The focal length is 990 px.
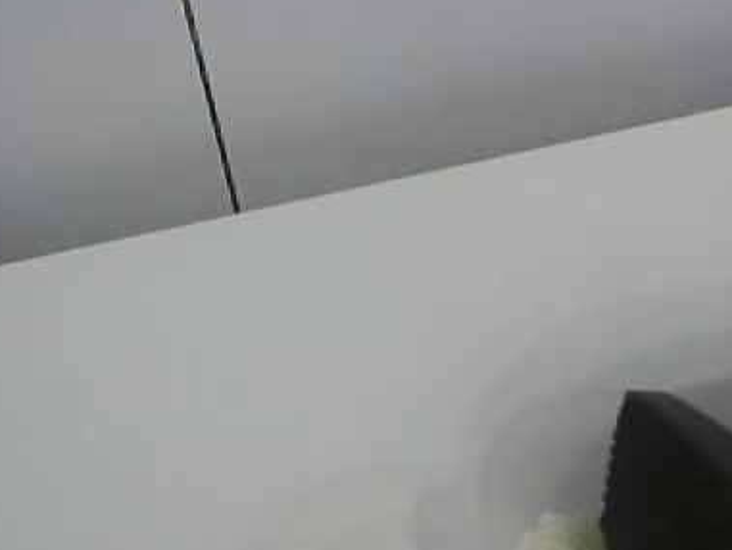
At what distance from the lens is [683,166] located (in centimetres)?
50.0

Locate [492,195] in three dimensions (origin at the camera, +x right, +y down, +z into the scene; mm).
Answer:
(63, -40, 502)

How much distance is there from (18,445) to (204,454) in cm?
8.3

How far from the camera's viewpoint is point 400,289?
450 millimetres

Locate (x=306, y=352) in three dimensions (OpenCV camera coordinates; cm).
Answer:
(-2.5, 3.3, 42.2)

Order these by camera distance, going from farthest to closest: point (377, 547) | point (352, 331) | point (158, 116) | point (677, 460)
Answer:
point (158, 116) > point (352, 331) > point (377, 547) > point (677, 460)

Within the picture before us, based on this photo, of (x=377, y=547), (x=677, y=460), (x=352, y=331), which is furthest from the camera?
(x=352, y=331)

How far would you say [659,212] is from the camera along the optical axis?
0.47m

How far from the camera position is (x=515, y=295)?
1.425ft

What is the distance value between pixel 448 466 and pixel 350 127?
0.28 meters

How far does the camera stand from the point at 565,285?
43.6cm

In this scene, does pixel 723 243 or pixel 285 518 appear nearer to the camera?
pixel 285 518

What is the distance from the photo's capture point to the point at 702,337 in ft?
1.29

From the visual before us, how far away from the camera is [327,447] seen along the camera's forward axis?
0.38 m

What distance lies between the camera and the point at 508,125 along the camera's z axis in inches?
24.16

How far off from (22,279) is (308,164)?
18.7cm

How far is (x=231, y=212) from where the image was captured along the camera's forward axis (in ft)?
2.00

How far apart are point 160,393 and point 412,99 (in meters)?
0.26

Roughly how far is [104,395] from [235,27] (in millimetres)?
228

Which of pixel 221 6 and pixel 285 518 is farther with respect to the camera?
pixel 221 6

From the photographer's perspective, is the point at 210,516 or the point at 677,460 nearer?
the point at 677,460

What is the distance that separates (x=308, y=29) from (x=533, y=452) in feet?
0.96

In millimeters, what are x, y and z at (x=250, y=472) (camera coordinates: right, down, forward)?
(-43, 73, 371)
